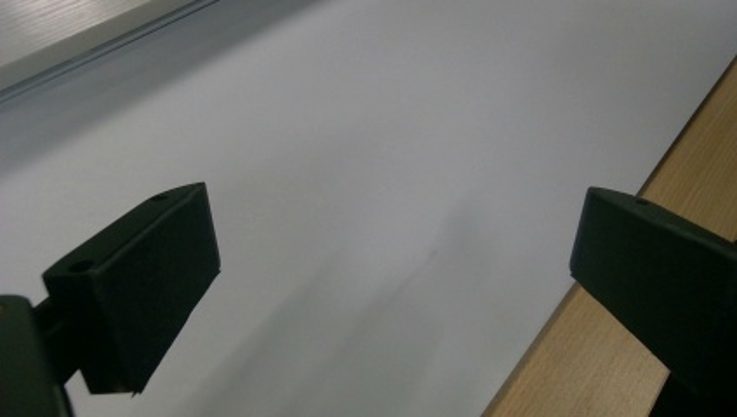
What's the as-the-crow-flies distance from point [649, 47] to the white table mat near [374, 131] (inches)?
7 inches
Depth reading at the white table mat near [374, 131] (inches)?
7 inches
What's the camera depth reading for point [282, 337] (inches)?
5 inches
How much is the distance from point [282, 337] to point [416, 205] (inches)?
3 inches
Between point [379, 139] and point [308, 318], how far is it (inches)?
3 inches
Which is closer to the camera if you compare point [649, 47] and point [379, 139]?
Point [379, 139]
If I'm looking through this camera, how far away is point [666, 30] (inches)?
9 inches
